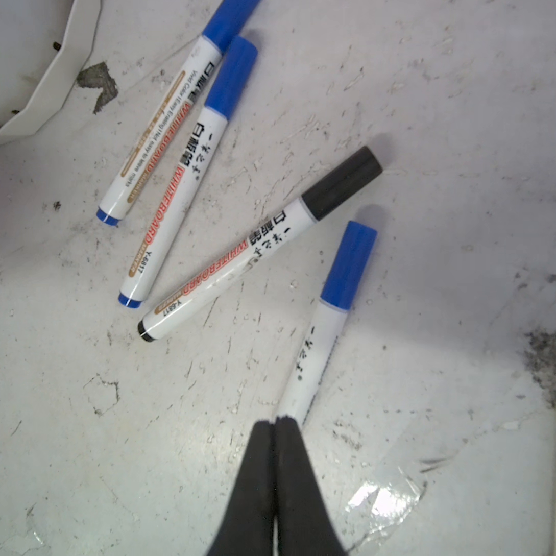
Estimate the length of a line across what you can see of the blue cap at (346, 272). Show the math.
Actual size ≈ 3.4 cm
Edges: (334, 305), (364, 225)
Apparent size = √((364 − 334)² + (305 − 225)²) = 85 px
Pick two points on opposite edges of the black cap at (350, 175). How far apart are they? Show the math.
Actual size ≈ 3.4 cm
Edges: (308, 209), (374, 157)
Apparent size = √((374 − 308)² + (209 − 157)²) = 84 px
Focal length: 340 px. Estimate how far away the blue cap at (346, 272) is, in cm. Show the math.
Depth = focal length × actual size ÷ apparent size = 340 × 3.4 ÷ 85 = 13.6 cm
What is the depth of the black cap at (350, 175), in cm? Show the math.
Depth = focal length × actual size ÷ apparent size = 340 × 3.4 ÷ 84 = 13.8 cm
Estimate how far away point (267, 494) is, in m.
0.067
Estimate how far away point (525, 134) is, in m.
0.135
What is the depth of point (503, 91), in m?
0.138
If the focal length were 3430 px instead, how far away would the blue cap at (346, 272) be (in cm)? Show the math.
Depth = focal length × actual size ÷ apparent size = 3430 × 3.4 ÷ 85 = 137.2 cm
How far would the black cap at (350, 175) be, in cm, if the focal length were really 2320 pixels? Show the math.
Depth = focal length × actual size ÷ apparent size = 2320 × 3.4 ÷ 84 = 93.9 cm
